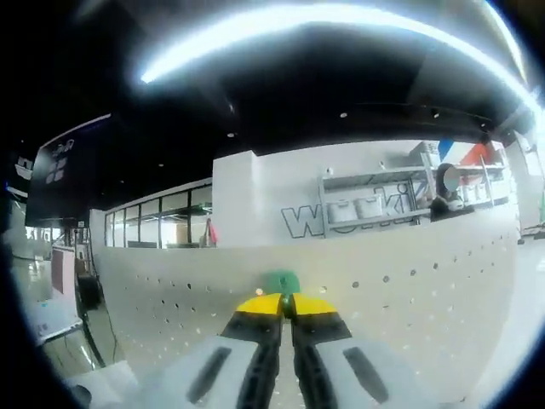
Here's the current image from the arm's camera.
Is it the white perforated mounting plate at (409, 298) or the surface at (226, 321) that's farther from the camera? The surface at (226, 321)
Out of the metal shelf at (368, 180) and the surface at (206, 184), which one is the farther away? The surface at (206, 184)
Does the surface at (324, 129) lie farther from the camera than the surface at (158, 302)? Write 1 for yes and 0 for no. 1
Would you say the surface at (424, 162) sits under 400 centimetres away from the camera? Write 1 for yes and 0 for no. 1
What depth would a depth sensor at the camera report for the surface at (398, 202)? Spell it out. Two hundred forty-two centimetres
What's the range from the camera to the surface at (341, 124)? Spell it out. Two hundred forty-two centimetres
